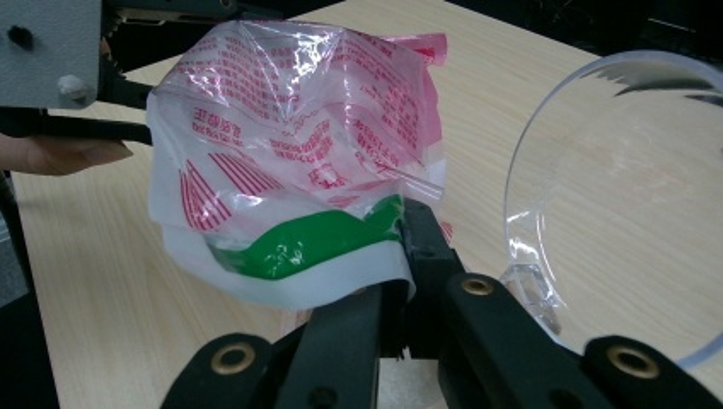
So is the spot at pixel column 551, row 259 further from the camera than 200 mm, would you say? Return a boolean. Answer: true
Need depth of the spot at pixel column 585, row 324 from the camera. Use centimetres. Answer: ~22.5 cm
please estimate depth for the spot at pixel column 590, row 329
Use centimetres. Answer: ~22.3 cm
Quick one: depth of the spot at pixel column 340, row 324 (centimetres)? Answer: ~6.5 cm
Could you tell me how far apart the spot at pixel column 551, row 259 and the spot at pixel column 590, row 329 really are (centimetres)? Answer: ~5.1 cm
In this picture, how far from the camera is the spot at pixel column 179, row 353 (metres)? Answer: ~0.222 m
